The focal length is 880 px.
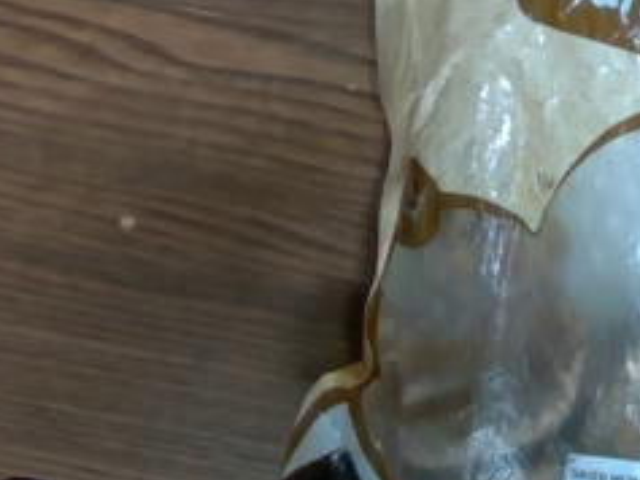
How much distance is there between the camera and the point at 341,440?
0.24 meters

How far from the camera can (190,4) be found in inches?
9.95

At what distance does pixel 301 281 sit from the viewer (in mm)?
262

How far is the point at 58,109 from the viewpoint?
265 mm

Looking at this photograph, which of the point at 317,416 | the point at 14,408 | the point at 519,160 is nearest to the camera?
the point at 519,160

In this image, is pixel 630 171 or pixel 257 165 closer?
pixel 630 171

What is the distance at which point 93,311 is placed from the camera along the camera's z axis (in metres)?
0.28

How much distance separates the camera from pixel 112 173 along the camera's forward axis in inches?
10.47

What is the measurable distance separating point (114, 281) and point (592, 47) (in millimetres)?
153

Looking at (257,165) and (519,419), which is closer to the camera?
(519,419)

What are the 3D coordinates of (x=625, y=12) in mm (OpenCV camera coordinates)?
(74, -56, 203)

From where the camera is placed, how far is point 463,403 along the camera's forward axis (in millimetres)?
219

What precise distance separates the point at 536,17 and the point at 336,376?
10.8 cm

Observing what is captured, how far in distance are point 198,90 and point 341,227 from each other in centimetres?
5.5

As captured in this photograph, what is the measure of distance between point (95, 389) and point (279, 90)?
106 millimetres

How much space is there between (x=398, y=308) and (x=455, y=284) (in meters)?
0.02

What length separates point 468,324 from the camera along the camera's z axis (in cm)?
21.6

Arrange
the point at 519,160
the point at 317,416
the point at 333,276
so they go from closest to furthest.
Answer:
the point at 519,160, the point at 317,416, the point at 333,276

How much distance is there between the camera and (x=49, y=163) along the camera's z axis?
0.27 m

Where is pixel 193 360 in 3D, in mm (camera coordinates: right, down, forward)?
(-36, 35, 272)

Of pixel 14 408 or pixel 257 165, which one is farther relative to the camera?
pixel 14 408

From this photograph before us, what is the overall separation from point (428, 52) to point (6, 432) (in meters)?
0.17

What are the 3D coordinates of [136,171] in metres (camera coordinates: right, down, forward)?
(-0.051, -0.020, 0.264)
